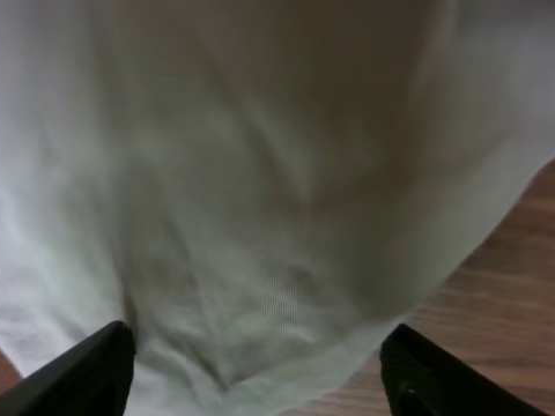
**Depth reading at the spot at (323, 136)?
[1] 0.026 m [2] 0.047 m [3] 0.150 m [4] 0.083 m**
4

**What's the distance to the spot at (242, 392) from the camera position?
[1] 0.235 m [2] 0.138 m**
2

**Please identify which of the spot at (348, 60) and the spot at (461, 295) is nearest the camera.
[1] the spot at (348, 60) [2] the spot at (461, 295)**
1

**Need depth of the spot at (89, 363) from the camera.
[1] 0.070 m [2] 0.181 m [3] 0.043 m [4] 0.112 m**
1

**At what distance from the camera does the spot at (241, 163) appear?
[1] 0.089 m [2] 0.046 m**
1

**I'd like to know the distance between the spot at (252, 150) and the spot at (242, 392).
[1] 0.418 m [2] 0.096 m [3] 0.201 m [4] 0.870 m**
2

